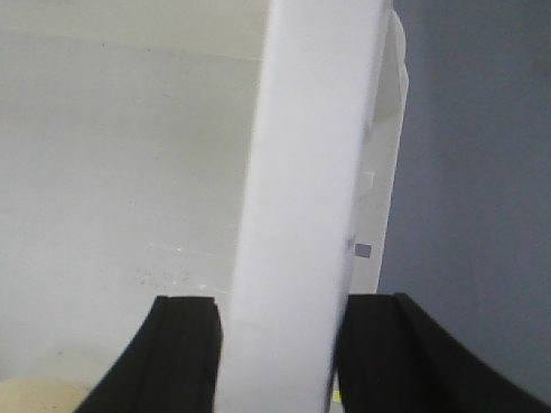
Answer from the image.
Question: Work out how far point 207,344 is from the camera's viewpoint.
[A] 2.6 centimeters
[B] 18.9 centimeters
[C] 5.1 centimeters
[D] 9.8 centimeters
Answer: D

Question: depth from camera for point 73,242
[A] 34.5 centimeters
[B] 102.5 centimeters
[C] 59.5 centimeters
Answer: A

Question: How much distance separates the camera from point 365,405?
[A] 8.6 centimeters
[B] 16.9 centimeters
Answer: A

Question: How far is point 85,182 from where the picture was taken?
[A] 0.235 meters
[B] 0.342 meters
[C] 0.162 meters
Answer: B

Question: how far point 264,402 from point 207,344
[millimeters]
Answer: 15 millimeters

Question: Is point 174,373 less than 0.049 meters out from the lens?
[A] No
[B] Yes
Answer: A

